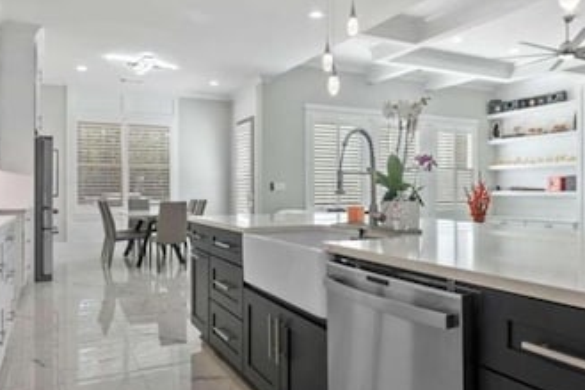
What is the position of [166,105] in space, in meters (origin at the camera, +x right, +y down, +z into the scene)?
(-2.20, -1.56, 8.49)

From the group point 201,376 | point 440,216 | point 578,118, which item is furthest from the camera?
point 440,216

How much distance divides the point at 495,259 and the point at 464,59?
629 cm

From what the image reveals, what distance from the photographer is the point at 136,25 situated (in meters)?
5.12

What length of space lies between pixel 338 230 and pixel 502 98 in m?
7.36

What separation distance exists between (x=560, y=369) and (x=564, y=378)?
17mm

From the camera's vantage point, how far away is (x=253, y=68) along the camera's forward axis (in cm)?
685

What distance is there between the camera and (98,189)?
26.3 ft

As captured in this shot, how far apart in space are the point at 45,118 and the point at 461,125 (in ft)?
22.9

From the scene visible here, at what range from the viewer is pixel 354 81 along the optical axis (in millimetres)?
7864

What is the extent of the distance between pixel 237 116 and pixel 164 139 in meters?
1.34

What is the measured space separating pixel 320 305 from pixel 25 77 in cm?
468

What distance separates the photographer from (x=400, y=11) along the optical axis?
15.1ft

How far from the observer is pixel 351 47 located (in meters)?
6.40

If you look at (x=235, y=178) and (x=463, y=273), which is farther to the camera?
(x=235, y=178)

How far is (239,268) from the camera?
2529 mm

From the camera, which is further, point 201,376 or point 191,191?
point 191,191

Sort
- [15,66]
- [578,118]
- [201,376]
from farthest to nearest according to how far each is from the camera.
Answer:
1. [578,118]
2. [15,66]
3. [201,376]

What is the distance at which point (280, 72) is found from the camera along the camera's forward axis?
23.2 ft

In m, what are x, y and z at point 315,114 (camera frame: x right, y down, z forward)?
(0.36, -1.26, 7.65)

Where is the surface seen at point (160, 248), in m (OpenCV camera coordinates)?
(-1.88, 0.76, 6.97)

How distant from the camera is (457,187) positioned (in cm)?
871
